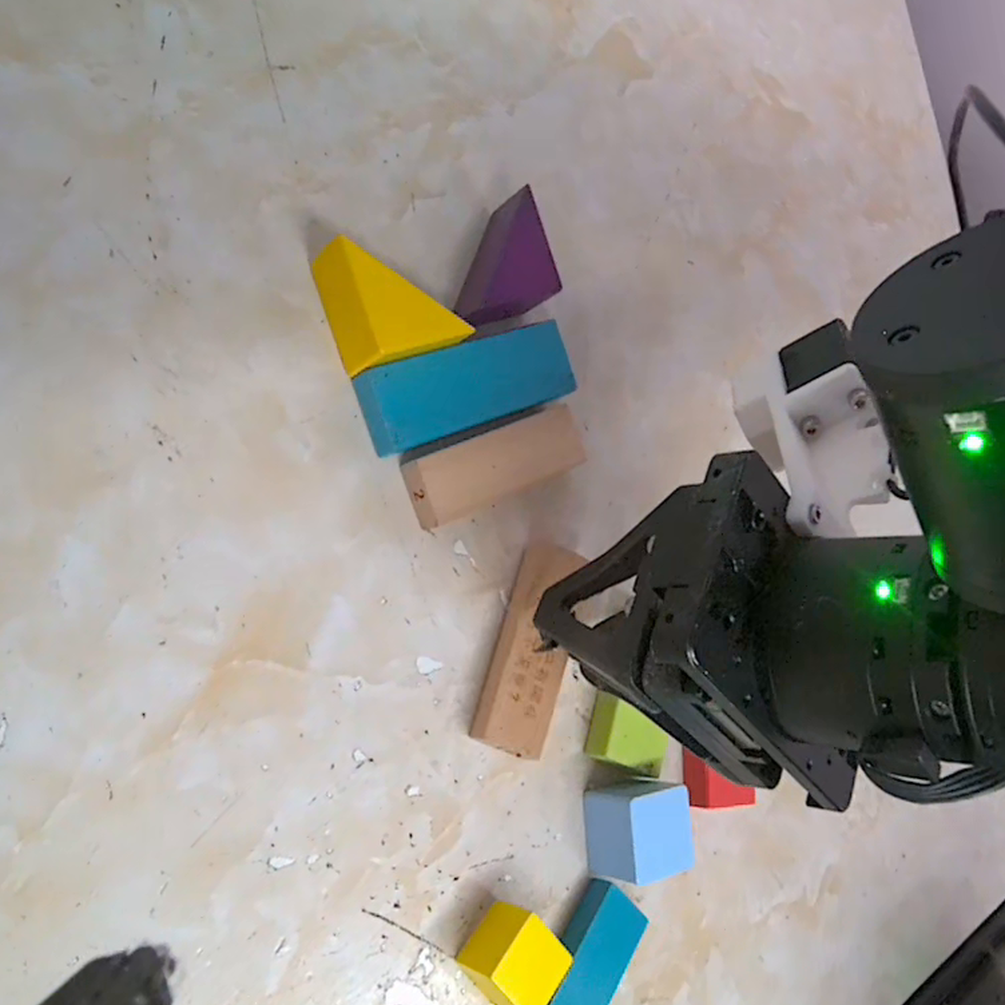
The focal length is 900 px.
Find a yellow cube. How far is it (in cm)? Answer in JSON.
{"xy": [516, 958], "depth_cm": 30.6}
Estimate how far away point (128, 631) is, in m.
0.272
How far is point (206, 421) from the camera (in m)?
0.296
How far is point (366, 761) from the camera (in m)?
0.311
